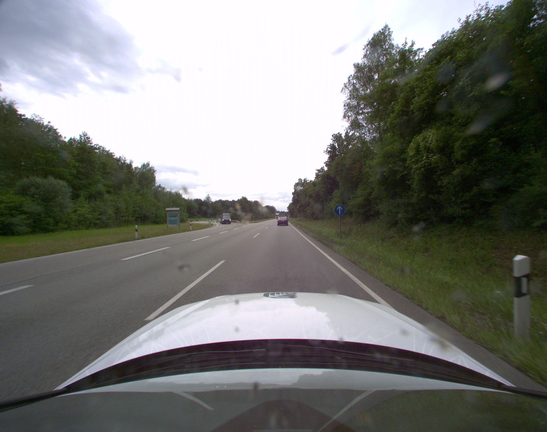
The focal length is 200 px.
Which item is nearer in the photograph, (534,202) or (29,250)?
(534,202)

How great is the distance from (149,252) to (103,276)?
3827mm

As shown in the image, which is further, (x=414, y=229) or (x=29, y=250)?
(x=29, y=250)

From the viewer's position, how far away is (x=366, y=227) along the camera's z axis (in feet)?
50.9

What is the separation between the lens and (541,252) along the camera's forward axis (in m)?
5.09

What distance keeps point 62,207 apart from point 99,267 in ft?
91.9

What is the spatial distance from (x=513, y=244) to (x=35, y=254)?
59.3ft

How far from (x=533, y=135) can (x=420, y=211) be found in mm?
4373

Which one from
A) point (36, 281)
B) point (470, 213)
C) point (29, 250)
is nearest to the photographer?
point (36, 281)

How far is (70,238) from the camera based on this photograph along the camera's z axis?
18939mm

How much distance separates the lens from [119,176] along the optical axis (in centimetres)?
4679

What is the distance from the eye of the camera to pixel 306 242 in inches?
454

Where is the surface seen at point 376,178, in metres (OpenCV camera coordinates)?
(5.73, -2.04, 11.78)

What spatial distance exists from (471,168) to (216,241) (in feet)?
39.9

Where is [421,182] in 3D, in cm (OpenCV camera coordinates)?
(642, -141, 908)

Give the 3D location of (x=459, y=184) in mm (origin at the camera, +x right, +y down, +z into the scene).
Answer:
(6585, -1097, 7409)

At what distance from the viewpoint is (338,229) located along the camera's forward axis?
1983 centimetres

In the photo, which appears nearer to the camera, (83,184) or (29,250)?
(29,250)

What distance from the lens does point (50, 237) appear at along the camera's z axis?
19.9m

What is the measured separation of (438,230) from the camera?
347 inches

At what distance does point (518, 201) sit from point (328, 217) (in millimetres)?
24810

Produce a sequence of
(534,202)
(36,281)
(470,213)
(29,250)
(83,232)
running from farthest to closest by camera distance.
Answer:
(83,232) > (29,250) > (470,213) > (534,202) > (36,281)

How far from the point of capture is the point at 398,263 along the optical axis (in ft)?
18.6
